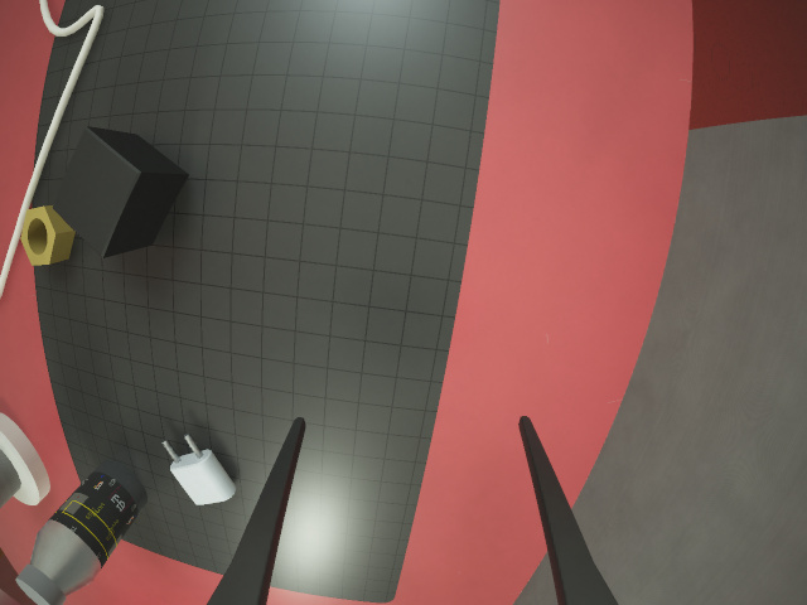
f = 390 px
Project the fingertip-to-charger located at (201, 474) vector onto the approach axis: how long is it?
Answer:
~1.6 centimetres
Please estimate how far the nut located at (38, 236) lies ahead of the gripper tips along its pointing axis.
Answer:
~5.9 centimetres
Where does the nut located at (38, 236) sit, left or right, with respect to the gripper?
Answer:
left
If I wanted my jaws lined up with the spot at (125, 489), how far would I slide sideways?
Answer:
18.7 centimetres to the left
